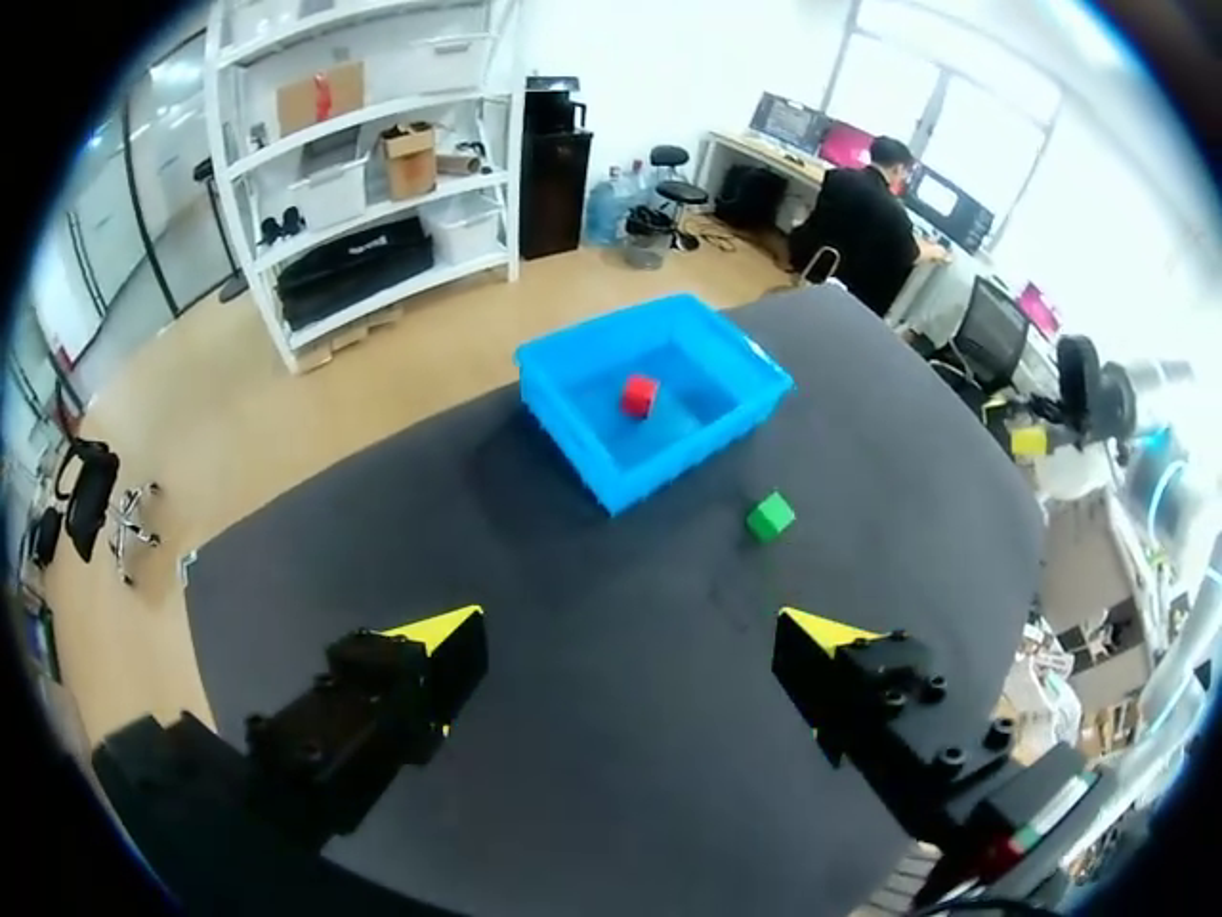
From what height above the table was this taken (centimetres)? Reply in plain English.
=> The camera is at 31.2 cm.
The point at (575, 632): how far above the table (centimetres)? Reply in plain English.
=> It's 0.0 cm up.
